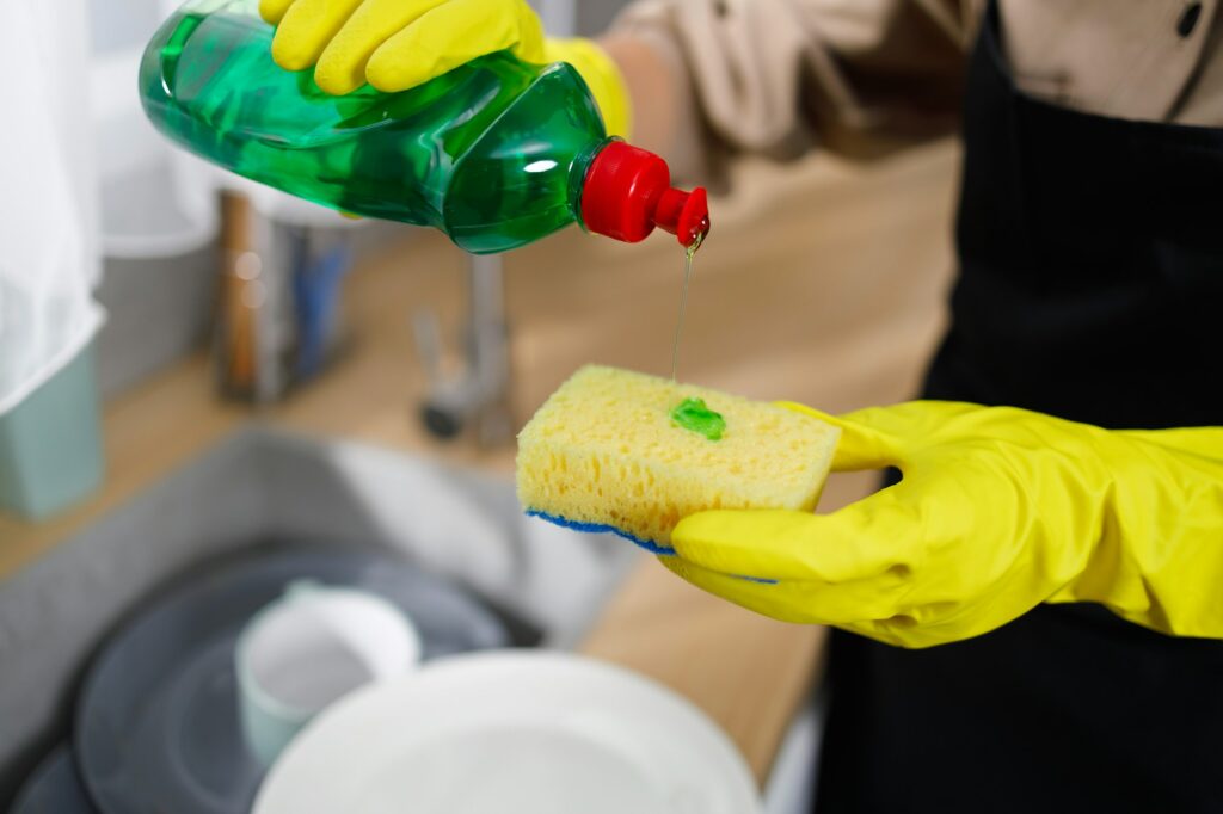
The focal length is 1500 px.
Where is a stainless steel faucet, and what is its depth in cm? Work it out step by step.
Position in the image: (478, 367)
Opposite edges: (461, 433), (478, 254)
Apparent size = √((478 − 461)² + (433 − 254)²) = 180 px
Physical size ≈ 9.8 cm
Depth = focal length × physical size / apparent size = 1500 × 9.8 / 180 = 81.7 cm
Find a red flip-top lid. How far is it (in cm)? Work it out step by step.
Position in the image: (640, 198)
Opposite edges: (587, 176), (708, 224)
Apparent size = √((708 − 587)² + (224 − 176)²) = 130 px
Physical size ≈ 4.2 cm
Depth = focal length × physical size / apparent size = 1500 × 4.2 / 130 = 48.5 cm
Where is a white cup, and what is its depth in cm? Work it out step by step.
Position in the image: (315, 658)
Opposite edges: (240, 709), (394, 606)
Apparent size = √((394 − 240)² + (709 − 606)²) = 185 px
Physical size ≈ 8.3 cm
Depth = focal length × physical size / apparent size = 1500 × 8.3 / 185 = 67.3 cm
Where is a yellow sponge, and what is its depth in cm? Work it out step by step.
Position in the image: (662, 458)
Opposite edges: (517, 456), (830, 458)
Apparent size = √((830 − 517)² + (458 − 456)²) = 313 px
Physical size ≈ 10.6 cm
Depth = focal length × physical size / apparent size = 1500 × 10.6 / 313 = 50.8 cm
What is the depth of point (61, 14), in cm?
59.8
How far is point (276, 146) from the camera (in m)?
0.522
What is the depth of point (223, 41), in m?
0.531
